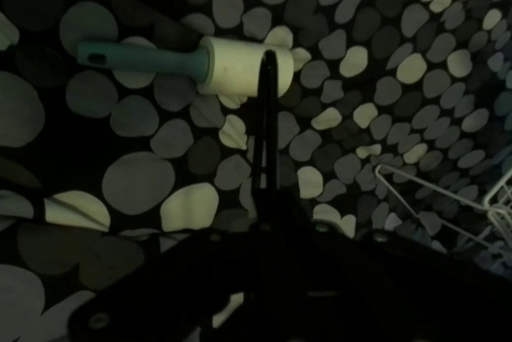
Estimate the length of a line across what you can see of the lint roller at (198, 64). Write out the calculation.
Actual span ≈ 23.3 cm
Endpoints: (77, 58), (293, 70)
Span in the image = √((293 - 77)² + (70 - 58)²) = 216 px
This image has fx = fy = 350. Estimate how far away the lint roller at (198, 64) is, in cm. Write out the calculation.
Depth = focal length × actual span / span in the image = 350 × 23.3 / 216 = 37.8 cm
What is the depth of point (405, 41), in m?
0.489
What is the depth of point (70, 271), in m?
0.393
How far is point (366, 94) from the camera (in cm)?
51.0
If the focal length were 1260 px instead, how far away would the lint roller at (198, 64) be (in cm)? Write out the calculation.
Depth = focal length × actual span / span in the image = 1260 × 23.3 / 216 = 135.9 cm
